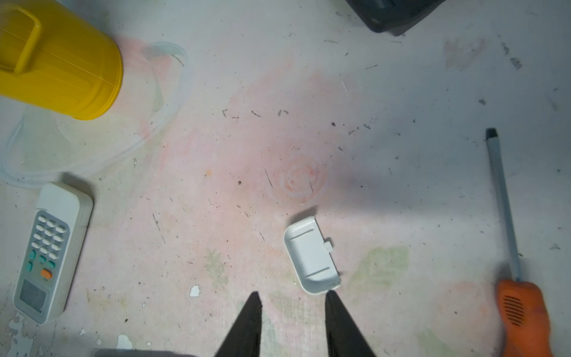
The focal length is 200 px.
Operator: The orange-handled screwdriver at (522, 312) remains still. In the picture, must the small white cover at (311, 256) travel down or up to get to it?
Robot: down
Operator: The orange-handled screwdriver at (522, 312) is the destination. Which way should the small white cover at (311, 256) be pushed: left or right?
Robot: right
